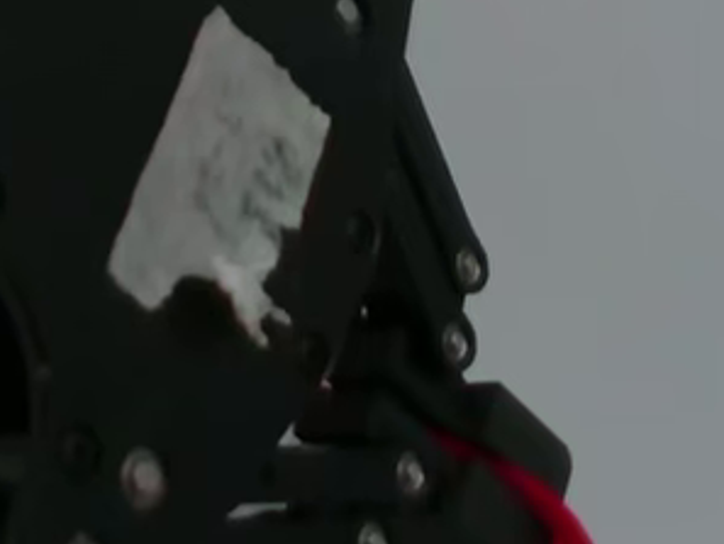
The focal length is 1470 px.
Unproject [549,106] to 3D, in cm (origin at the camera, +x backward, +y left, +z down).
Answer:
(-40.2, -5.1, -4.5)

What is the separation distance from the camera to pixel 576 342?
15.46 inches

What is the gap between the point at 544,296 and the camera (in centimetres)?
39.8

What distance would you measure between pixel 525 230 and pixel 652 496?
77mm

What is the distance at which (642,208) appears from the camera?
386 millimetres

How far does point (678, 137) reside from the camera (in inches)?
15.06

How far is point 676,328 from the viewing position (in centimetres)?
37.9

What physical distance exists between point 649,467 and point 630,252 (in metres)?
0.06

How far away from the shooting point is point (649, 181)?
386 millimetres

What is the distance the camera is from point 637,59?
390mm

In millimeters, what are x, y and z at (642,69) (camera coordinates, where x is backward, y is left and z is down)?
(-389, -73, -53)

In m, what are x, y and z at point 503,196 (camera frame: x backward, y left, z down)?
(-0.407, -0.039, -0.021)

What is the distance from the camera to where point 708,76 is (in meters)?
0.38

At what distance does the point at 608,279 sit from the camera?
1.278 feet
